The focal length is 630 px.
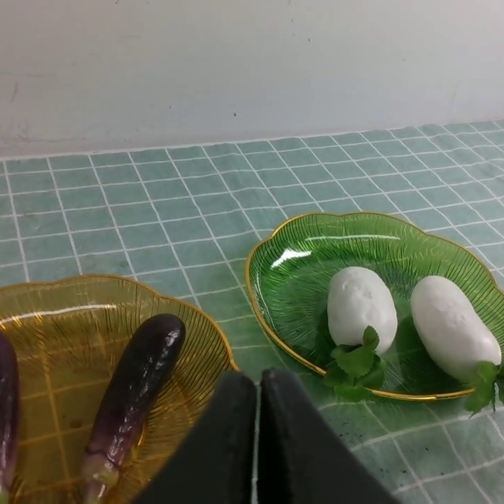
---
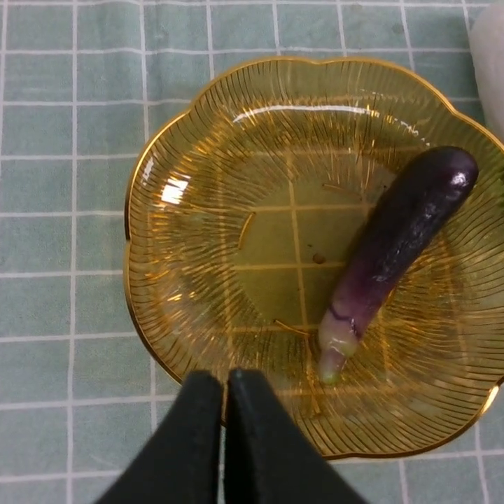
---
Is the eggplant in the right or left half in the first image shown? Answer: left
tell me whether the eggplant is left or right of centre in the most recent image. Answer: right
